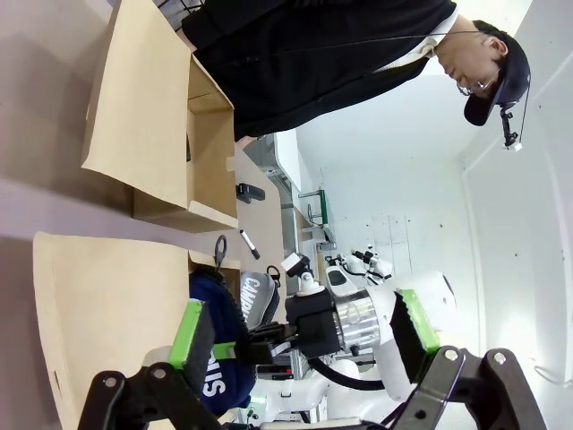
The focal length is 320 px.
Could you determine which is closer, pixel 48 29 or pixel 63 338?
pixel 63 338

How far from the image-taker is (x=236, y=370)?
0.417m

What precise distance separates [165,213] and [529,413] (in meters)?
0.412

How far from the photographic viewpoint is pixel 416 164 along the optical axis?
3737 mm

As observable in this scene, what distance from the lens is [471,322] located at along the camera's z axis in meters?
3.189

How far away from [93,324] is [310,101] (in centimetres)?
63.0

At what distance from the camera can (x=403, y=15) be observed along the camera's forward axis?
1.681 feet

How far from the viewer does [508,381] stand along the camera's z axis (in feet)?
0.259

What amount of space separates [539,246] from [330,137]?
2328 mm

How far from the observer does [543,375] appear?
2015 mm

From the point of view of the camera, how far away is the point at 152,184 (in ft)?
1.018

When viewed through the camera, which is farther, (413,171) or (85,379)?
(413,171)

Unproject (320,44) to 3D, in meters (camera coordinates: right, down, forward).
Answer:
(0.066, -0.344, 0.572)

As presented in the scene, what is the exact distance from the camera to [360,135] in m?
3.235

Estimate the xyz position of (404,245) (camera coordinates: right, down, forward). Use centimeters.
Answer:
(135.0, 29.9, 355.7)

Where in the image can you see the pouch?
(218,314)

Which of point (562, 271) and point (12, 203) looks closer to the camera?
point (12, 203)

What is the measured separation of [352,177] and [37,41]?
373.2 cm
